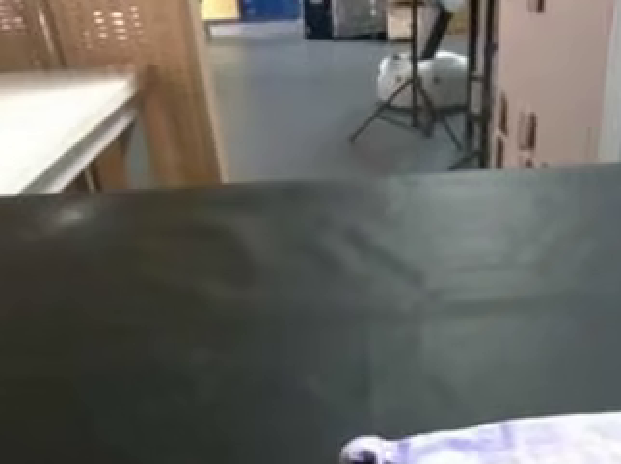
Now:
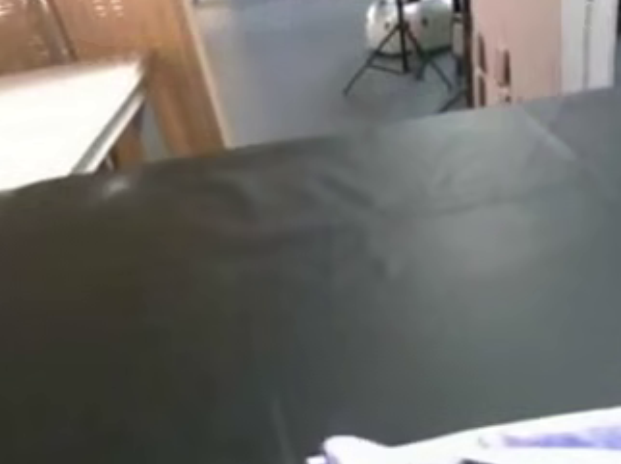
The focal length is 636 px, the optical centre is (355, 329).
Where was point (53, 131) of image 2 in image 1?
[12, 140]
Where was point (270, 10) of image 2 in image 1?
[282, 53]
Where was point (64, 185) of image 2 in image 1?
[3, 207]
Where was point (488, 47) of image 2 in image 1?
[512, 109]
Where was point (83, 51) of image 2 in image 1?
[75, 59]
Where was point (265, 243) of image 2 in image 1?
[266, 325]
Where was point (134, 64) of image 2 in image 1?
[127, 77]
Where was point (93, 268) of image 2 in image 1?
[9, 335]
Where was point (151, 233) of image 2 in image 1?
[103, 290]
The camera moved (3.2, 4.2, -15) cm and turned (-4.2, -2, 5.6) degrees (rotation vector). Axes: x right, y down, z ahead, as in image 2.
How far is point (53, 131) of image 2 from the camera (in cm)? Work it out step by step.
Same point in image 1: (12, 140)
Lens distortion: small
Corrected for the turn = (12, 140) rotated by (4.2, 2, -5.6) degrees = (14, 126)
Parallax in x = 14 - 53 = -39 px
Pixels from centre = 14 - 355 = -341 px
Depth = (focal length × move right - pixels from centre × move ahead) / parallax = (636 × 3.2 - (-341) × (-15)) / (-39) = (2035.2 - 5115) / (-39) = -3079.8 / (-39) = 79.0 cm
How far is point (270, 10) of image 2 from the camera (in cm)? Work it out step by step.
Same point in image 1: (282, 53)
Lens distortion: small
Corrected for the turn = (282, 53) rotated by (4.2, 2, -5.6) degrees = (273, 5)
Parallax in y = 5 - 10 = -5 px, too small to triangulate
Estimated depth ≈ 525.8 cm
